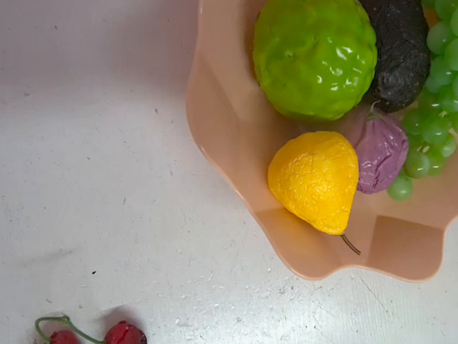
Hey, quick one: which is bigger in the real world, the yellow fruit at x=316, y=180 or the bumpy lime-green ball? bumpy lime-green ball
To bring the bumpy lime-green ball to the dark avocado, is the motion to the right or to the left in the image? right
To bring the scalloped peach-pink plastic bowl at x=409, y=253 to the bumpy lime-green ball, should the robot move it toward the left or the right side of the image? left
Given the location of the bumpy lime-green ball at x=313, y=51, what camera-frame translation (left/right, up/down, forward/back) would bring the yellow fruit at x=316, y=180 to it? Answer in cm. Use signs: + is right and up and forward. [-0.2, +6.6, -0.7]
As seen in the frame, should the yellow fruit at x=316, y=180 be carried up or down to reach the dark avocado? up
Which direction in the image, down or up, should the scalloped peach-pink plastic bowl at x=409, y=253 be moved toward the bumpy lime-green ball? up
